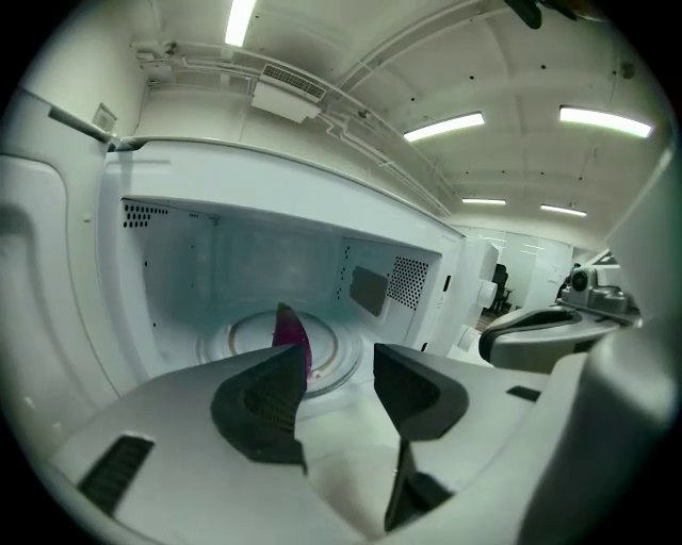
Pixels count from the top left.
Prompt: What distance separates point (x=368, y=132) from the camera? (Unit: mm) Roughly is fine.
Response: About 2631 millimetres.

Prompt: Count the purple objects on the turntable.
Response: One

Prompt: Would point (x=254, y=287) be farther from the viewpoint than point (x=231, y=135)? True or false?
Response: False.

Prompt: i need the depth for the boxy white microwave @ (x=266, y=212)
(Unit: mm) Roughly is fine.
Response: About 92 millimetres.

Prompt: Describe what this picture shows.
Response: A gripper with black-tipped jaws is in front of an open white microwave that has a purple object on its turntable, in a white room with bright ceiling lights.

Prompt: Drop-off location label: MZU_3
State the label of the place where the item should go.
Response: The item should go to MZU_3.

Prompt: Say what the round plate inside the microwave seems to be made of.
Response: Clear glass

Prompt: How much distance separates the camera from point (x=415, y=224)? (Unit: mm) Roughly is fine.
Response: About 143 millimetres.

